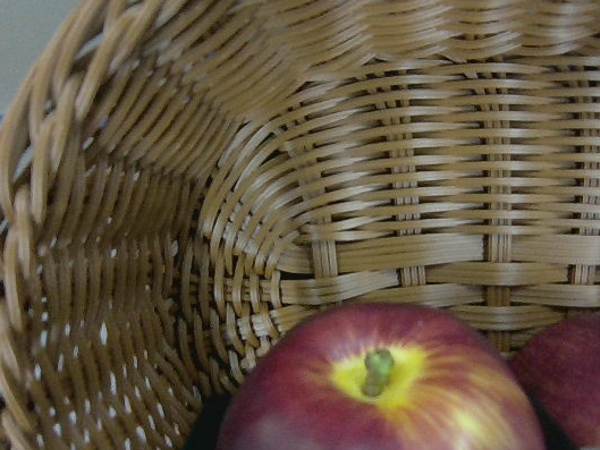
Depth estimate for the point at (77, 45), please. Around 0.117 meters.
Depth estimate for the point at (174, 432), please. Around 0.179 meters.
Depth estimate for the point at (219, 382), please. Around 0.192 meters.
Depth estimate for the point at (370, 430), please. Around 0.105 meters.
